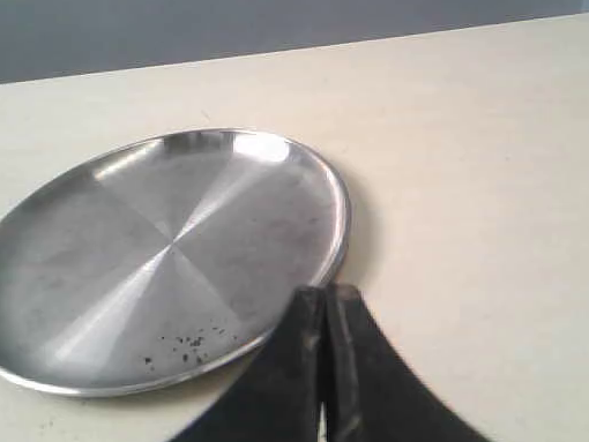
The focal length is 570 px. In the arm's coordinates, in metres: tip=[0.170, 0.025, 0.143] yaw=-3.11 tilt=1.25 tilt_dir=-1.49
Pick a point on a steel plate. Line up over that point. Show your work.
Steel plate: at (157, 256)
Spot straight below the gripper: below the image
Gap right in the image ~ -0.140 m
Gap up in the image ~ 0.201 m
Image right, in the arm's axes = (cos(yaw), sin(yaw)) = (cos(-3.11), sin(-3.11)) = (-1.000, -0.032)
Image up, in the arm's axes = (-sin(yaw), cos(yaw)) = (0.032, -1.000)
Move = gap right * image right + gap up * image up = -0.140 * (-1.000, -0.032) + 0.201 * (0.032, -1.000) = (0.146, -0.197) m
Goal = tip + move = (0.170, 0.025) + (0.146, -0.197) = (0.316, -0.172) m
Distance to move = sqrt(0.146**2 + (-0.197)**2) = 0.245 m
Lined up to begin with (within 0.02 m)? 0.245 >= 0.02, so no
